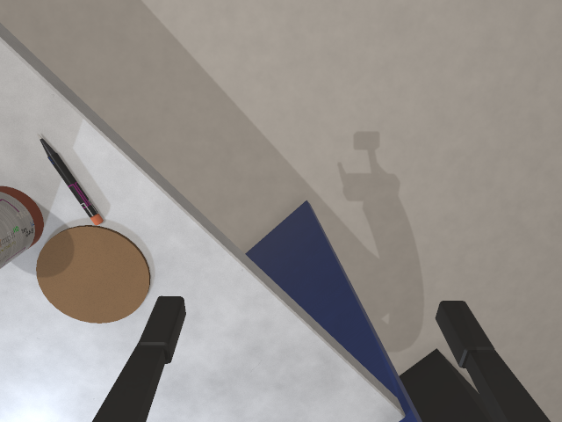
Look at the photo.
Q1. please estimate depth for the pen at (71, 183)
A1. 0.323 m.

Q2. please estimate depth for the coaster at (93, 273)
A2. 0.356 m.

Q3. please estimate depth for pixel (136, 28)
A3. 1.090 m.

